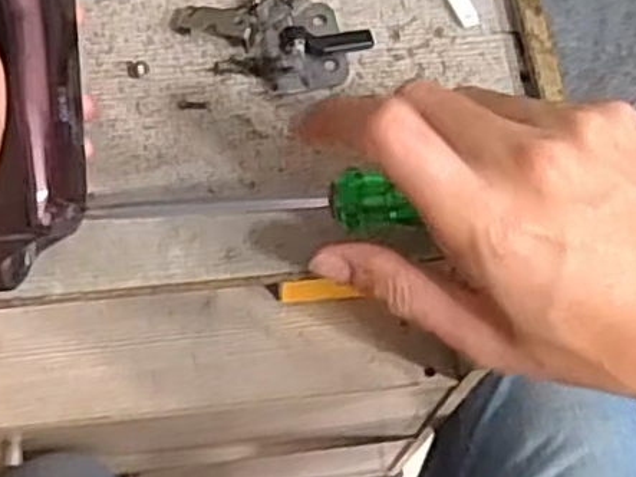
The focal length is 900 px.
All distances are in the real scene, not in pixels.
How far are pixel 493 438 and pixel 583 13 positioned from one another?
36.0 centimetres

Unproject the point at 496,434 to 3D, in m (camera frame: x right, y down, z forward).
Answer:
(0.139, 0.150, 0.726)

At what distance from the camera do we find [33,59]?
1.094 feet

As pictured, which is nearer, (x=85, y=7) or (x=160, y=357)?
(x=85, y=7)

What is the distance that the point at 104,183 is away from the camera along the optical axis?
15.14 inches

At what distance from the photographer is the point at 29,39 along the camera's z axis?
1.090 ft

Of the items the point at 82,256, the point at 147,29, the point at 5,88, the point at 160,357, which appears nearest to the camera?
the point at 5,88

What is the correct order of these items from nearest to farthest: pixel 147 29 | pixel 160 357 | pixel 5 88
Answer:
1. pixel 5 88
2. pixel 147 29
3. pixel 160 357

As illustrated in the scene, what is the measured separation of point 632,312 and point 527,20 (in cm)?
16.9

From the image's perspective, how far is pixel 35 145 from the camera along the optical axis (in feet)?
1.097

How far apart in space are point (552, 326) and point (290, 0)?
20.2cm

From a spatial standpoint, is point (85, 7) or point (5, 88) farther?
point (85, 7)

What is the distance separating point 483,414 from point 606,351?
0.465 metres

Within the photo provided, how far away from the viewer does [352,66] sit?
404mm

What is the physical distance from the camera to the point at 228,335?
644 mm

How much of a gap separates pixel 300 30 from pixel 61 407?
35.0 cm

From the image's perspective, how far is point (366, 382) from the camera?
2.099ft

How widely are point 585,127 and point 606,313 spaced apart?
0.060 metres

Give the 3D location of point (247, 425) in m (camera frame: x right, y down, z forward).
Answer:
(-0.064, 0.168, 0.853)

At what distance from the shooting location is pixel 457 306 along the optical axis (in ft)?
1.031

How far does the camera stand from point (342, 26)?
1.349ft

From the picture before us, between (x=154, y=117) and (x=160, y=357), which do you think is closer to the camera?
(x=154, y=117)

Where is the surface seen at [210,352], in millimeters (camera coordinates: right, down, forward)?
(-74, 77, 639)
